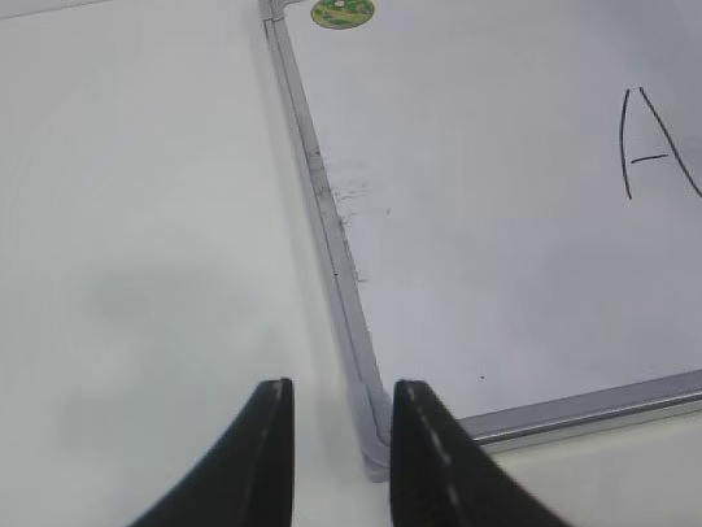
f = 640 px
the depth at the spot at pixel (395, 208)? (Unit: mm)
Depth: 402 millimeters.
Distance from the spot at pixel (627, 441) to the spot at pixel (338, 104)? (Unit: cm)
Approximately 29.6 centimeters.
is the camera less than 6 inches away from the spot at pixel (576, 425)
no
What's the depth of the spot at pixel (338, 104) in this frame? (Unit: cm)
The camera is 47.1 centimeters from the spot at pixel (338, 104).
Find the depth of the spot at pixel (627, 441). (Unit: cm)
Estimated at 30.2 centimeters.
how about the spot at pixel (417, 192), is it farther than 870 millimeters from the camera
no
